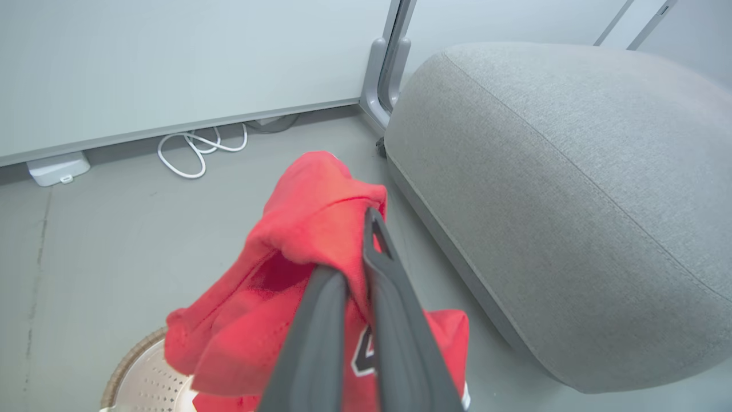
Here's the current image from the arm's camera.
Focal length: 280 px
1. what is distance between the spot at pixel <193, 72> and the spot at pixel <96, 265>
Measure in inches. Return JSON.
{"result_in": 15.1}
2. camera to the spot at pixel <652, 152> longer than camera to the spot at pixel <244, 87>? Return JSON.
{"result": false}
3. Need depth of the spot at pixel <262, 137> from the camera. Measure in inches. Return JSON.
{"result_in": 28.3}
4. Could you estimate how much farther the spot at pixel <96, 265> is from the camera than the spot at pixel <517, 83> (inches)? Return JSON.
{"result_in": 2.4}
5. How much distance separates the camera from the spot at pixel <193, 72> (inches)? Return JSON.
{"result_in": 20.5}
6. is the camera less than 6.5 inches away from the spot at pixel <658, 205>
Return JSON.
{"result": false}
7. Please compute the straight-line distance between the spot at pixel <517, 83> and the spot at pixel <262, 137>. Measure in inches. Return JSON.
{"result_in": 23.1}
